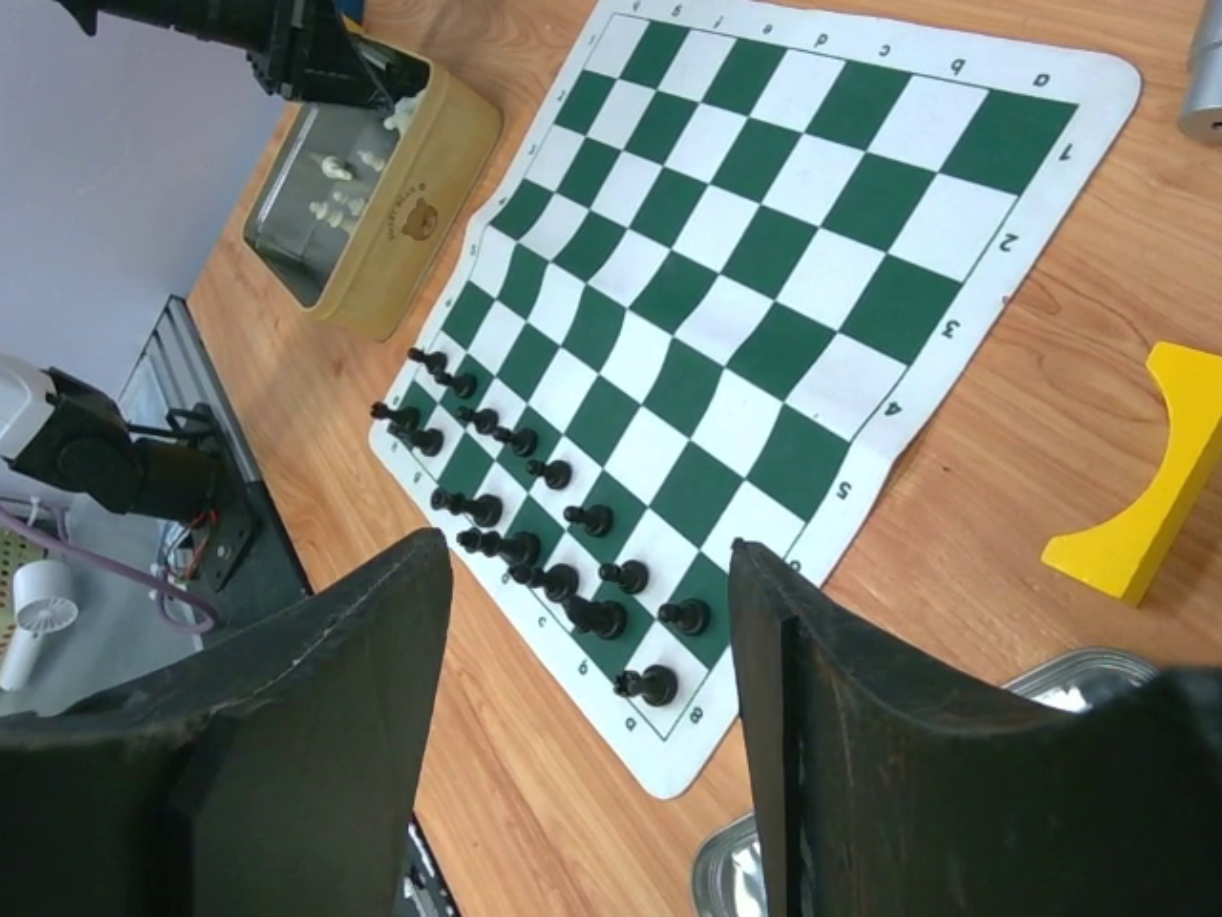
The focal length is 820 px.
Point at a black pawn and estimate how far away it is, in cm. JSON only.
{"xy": [652, 686], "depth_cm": 35.2}
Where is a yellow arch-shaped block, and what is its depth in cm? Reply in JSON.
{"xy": [1112, 554], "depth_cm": 23.6}
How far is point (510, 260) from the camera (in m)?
0.495
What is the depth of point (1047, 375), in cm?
28.4
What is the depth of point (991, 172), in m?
0.314
